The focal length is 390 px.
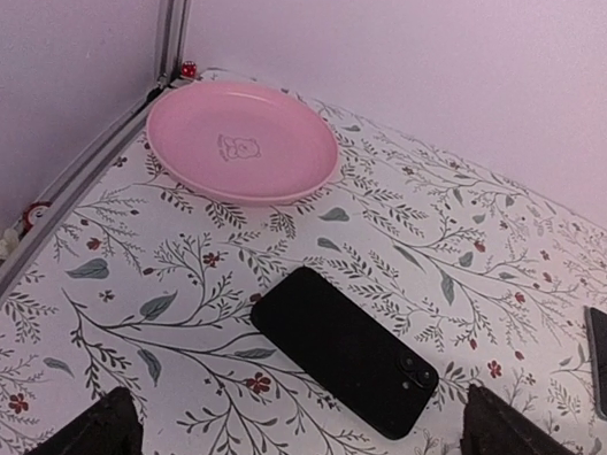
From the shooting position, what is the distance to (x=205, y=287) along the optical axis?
28.8cm

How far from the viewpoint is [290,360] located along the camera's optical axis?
269 millimetres

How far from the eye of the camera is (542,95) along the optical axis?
438mm

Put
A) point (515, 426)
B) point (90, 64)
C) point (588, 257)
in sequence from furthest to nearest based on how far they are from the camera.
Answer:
1. point (588, 257)
2. point (90, 64)
3. point (515, 426)

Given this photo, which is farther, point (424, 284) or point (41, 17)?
point (424, 284)

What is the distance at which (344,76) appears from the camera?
0.491m

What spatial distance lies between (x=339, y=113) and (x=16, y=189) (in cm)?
40.2

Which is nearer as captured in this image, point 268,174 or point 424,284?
point 424,284

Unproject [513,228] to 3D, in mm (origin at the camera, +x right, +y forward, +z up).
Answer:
(270, 457, -2)

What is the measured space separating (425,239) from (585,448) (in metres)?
0.276

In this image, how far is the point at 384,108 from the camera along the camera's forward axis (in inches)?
20.11

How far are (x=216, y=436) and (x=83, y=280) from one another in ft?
0.485

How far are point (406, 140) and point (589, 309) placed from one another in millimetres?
330

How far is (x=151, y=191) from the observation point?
0.334m

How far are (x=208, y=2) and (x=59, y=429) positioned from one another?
496 mm

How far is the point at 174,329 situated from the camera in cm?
25.8

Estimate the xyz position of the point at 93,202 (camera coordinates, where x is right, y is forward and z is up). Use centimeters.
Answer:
(-18.2, 30.7, 2.1)

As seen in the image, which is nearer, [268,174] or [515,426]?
[515,426]

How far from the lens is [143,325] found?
0.253 metres

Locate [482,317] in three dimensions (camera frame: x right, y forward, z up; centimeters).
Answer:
(17.1, 34.2, -8.7)

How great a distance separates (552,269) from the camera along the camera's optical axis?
1.394 feet

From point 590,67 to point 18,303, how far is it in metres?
0.661

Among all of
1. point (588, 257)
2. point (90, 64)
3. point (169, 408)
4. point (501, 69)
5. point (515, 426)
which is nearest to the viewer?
point (515, 426)
